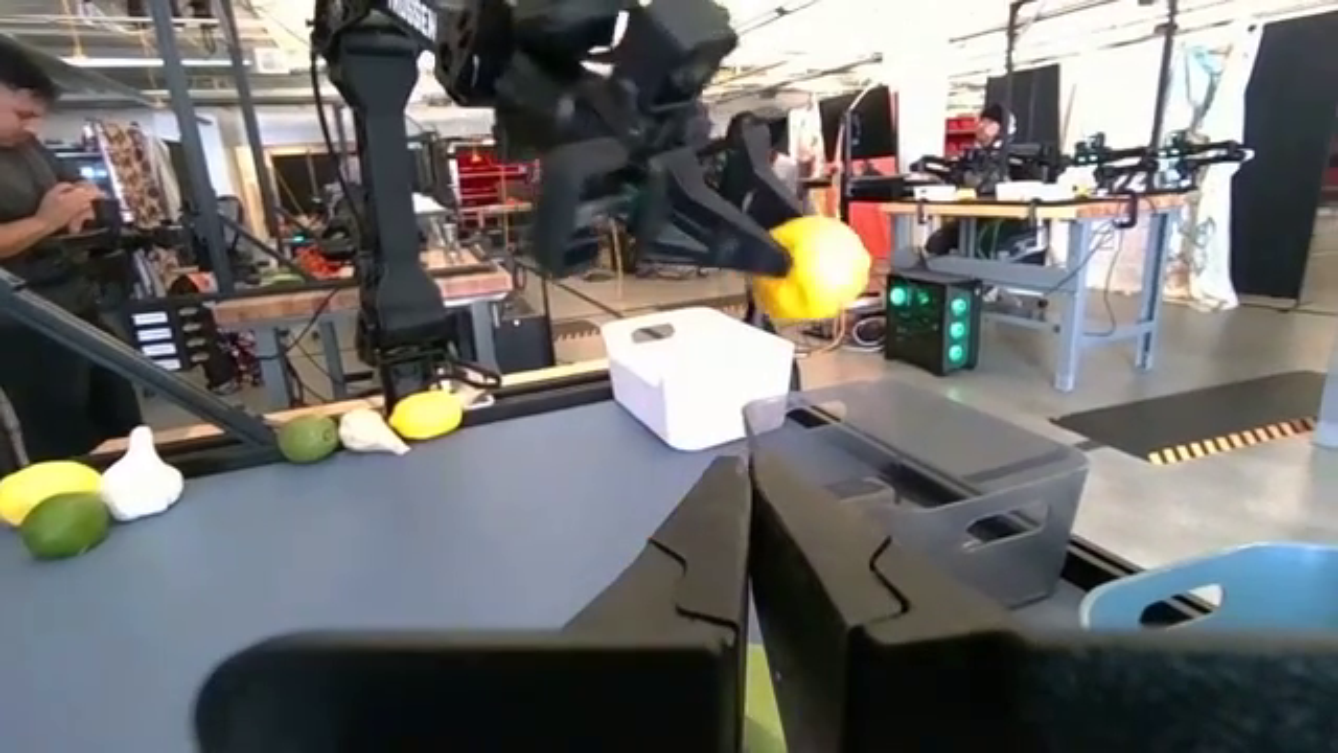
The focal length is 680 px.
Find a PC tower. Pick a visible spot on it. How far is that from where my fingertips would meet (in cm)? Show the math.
Where the fingertips would meet: pixel (734, 492), depth ~ 10.9 cm
PC tower: pixel (933, 321), depth ~ 362.9 cm
Ahead = object depth - fingertip depth = 362.9 - 10.9 = 352.0 cm
Right of the fingertips ~ 140.8 cm
Down from the fingertips ~ -31.9 cm
Distance = sqrt(ahead**2 + right**2 + down**2) = sqrt(352.0**2 + 140.8**2 + (-31.9)**2) = 380.5 cm
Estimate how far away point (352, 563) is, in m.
0.498
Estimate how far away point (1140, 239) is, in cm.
367.9
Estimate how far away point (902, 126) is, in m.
3.869
